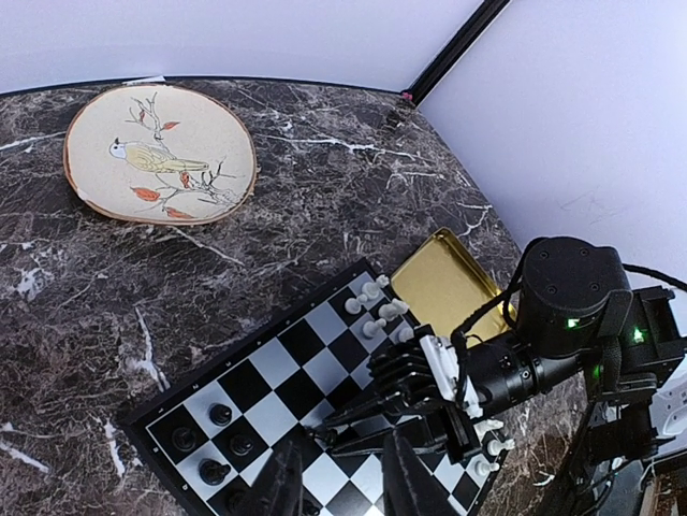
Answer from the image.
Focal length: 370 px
How far should I advance the hand so its fingertips are level with the black pawn @ (213,472)?
Answer:
It's 0.070 m.
How far should I advance the hand so its fingertips are level with the yellow tray @ (442,282)?
Answer:
It's 0.345 m.
How far should I advance the hand so its fingertips are level with the board @ (298,368)?
Answer:
It's 0.165 m.
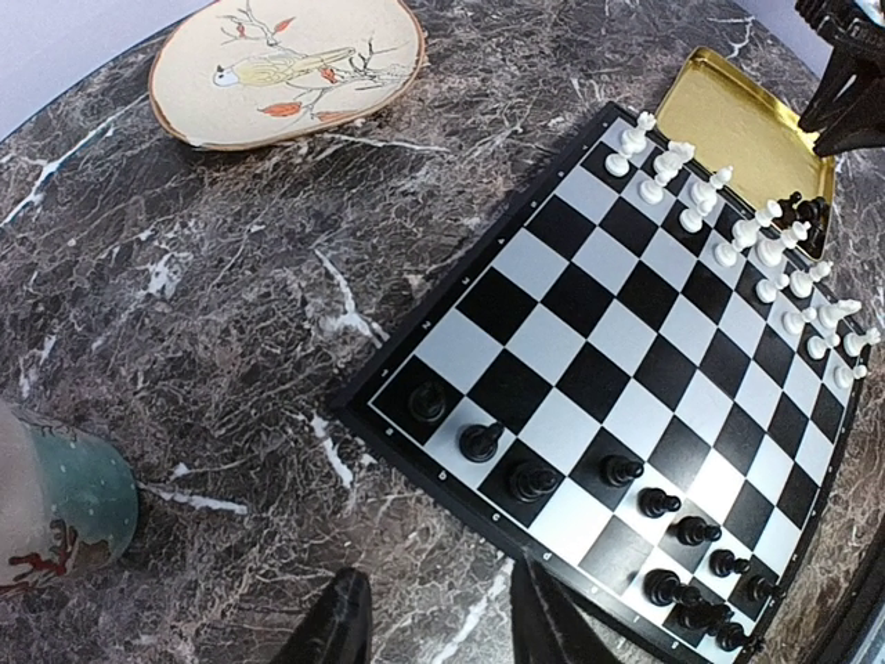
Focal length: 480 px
How far should I advance the hand so its fingertips are level with the board @ (591,328)?
Answer:
It's 0.157 m.
How far should I advance the hand so its fingertips are level with the black pawn @ (656,504)?
Answer:
It's 0.090 m.
How far should I advance the hand so its fingertips are level with the yellow tray @ (714,109)?
Answer:
It's 0.319 m.
